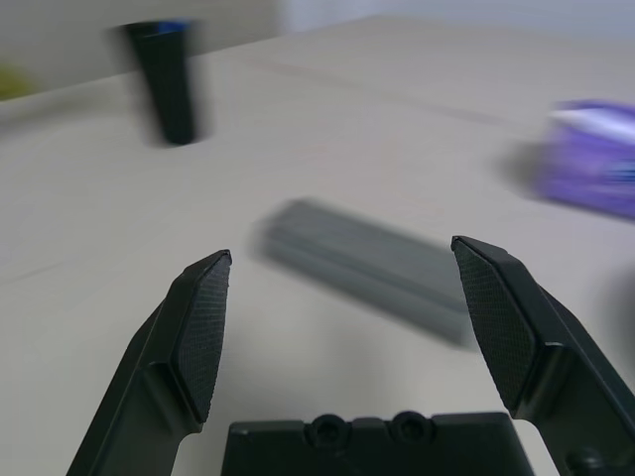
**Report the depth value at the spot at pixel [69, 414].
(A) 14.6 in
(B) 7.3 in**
(B)

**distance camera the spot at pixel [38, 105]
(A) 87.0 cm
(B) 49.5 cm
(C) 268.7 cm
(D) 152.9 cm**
(B)

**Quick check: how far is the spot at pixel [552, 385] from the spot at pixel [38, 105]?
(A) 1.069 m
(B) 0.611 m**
(B)

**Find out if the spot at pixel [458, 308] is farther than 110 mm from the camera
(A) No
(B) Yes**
(B)

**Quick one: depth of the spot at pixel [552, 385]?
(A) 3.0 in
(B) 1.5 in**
(A)

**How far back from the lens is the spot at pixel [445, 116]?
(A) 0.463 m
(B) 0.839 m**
(A)

